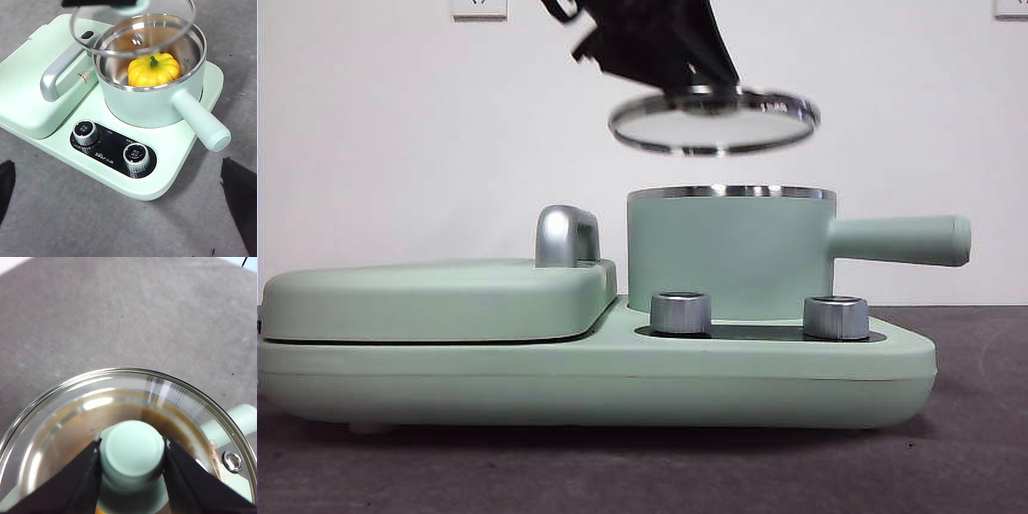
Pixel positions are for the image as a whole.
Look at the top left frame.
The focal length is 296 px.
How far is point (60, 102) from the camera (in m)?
0.44
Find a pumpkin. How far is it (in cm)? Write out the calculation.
Position in the image: (153, 69)
Edge pixels: (127, 75), (179, 65)
Size in the image = √((179 - 127)² + (75 - 65)²) = 53 px
Physical size ≈ 7.7 cm
Distance from the camera = focal length × physical size / size in the image = 296 × 7.7 / 53 = 43.0 cm
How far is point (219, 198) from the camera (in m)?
0.40
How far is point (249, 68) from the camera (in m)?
0.53
